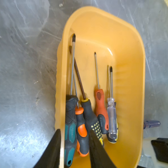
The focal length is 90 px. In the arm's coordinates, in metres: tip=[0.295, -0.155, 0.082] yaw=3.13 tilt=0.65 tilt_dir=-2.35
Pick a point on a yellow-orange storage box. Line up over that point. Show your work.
Yellow-orange storage box: at (141, 72)
Going straight down, the gripper lands at: (52, 111)
Error right in the image ≈ 0.159 m
Error up in the image ≈ 0.064 m
Image right, in the arm's axes = (cos(yaw), sin(yaw)) = (cos(3.13), sin(3.13)) = (-1.000, 0.012)
Image up, in the arm's axes = (-sin(yaw), cos(yaw)) = (-0.012, -1.000)
Move = error right * image right + error up * image up = 0.159 * (-1.000, 0.012) + 0.064 * (-0.012, -1.000) = (-0.160, -0.062) m
Goal = tip + move = (0.295, -0.155) + (-0.160, -0.062) = (0.135, -0.217) m
Distance to move = sqrt((-0.160)^2 + (-0.062)^2) = 0.172 m
Lined up before moving (within 0.02 m)? 0.172 >= 0.02, so no
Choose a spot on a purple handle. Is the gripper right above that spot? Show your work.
Purple handle: at (152, 123)
Going straight down, the gripper lands at: (52, 111)
Error right in the image ≈ 0.305 m
Error up in the image ≈ -0.076 m
Image right, in the arm's axes = (cos(yaw), sin(yaw)) = (cos(3.13), sin(3.13)) = (-1.000, 0.012)
Image up, in the arm's axes = (-sin(yaw), cos(yaw)) = (-0.012, -1.000)
Move = error right * image right + error up * image up = 0.305 * (-1.000, 0.012) + (-0.076) * (-0.012, -1.000) = (-0.304, 0.080) m
Goal = tip + move = (0.295, -0.155) + (-0.304, 0.080) = (-0.009, -0.075) m
Distance to move = sqrt((-0.304)^2 + 0.080^2) = 0.314 m
Lined up (within 0.02 m)? 0.314 >= 0.02, so no
